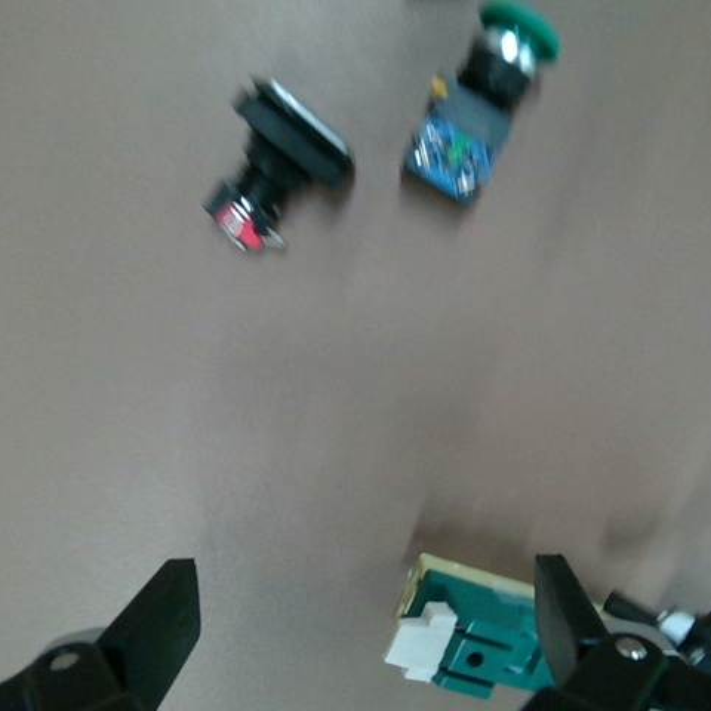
Which horizontal and vertical shift centers the end effector on the switch seen at (483, 651)?
Right: 1.9 inches and down: 3.7 inches
How far in front of the tool tip does the switch seen at (483, 651) sit along the gripper's pointing direction, ignoring sideways offset?
Approximately 3.9 inches
